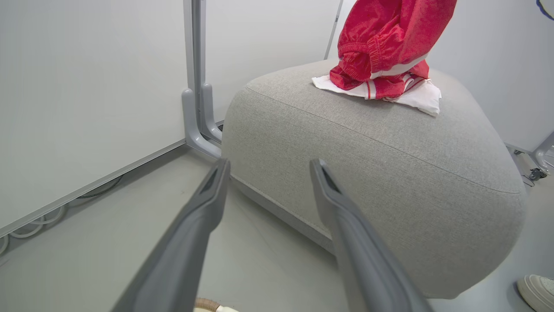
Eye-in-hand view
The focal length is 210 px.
Q: Compare the depth of the point at (260, 17) and the point at (292, 201); which is closer to the camera? Tell me briefly.
A: Closer: the point at (292, 201)
Q: How far does the camera sit from the point at (455, 254)? Use inches. Round it. Tell me briefly.
A: The point at (455, 254) sits about 12 inches away.
Q: Camera-to-grey metal post @ (197, 87) range? Use inches. Round it. Tell me briefly.
A: Depth: 26 inches.
Q: what depth is the point at (135, 144) at
Use inches. Round it. Tell me briefly.
A: 22 inches, roughly.
Q: What's the spatial distance between the point at (300, 101) and the point at (260, 17)? Use inches. Round it. Tell me briefly.
A: 21 inches or so.
